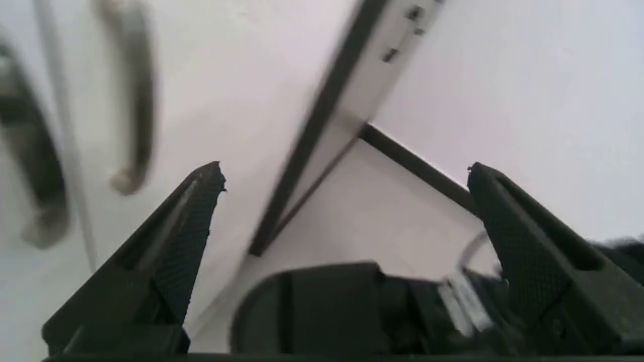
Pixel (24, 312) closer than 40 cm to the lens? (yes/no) yes
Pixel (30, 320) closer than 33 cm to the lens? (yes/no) yes
